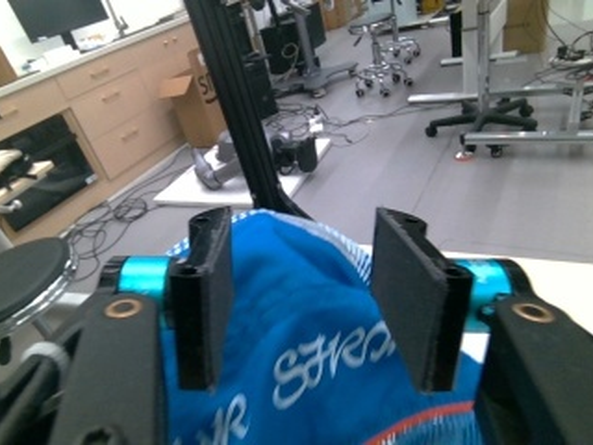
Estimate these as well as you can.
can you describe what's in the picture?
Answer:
a two-fingered black gripper is over a blue cloth item with white lettering, with drawers, a cardboard box, cables and wheeled stools on a grey floor behind it.
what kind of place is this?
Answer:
a lab or workshop room
Please report the distance between the lens and the spot at pixel (571, 360). I need it in m.
Answer:
around 0.06 metres
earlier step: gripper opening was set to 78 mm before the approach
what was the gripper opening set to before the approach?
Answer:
it was set to 78 mm.
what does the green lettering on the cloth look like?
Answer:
the lettering on the cloth is white, not green, and looks like handwriting.
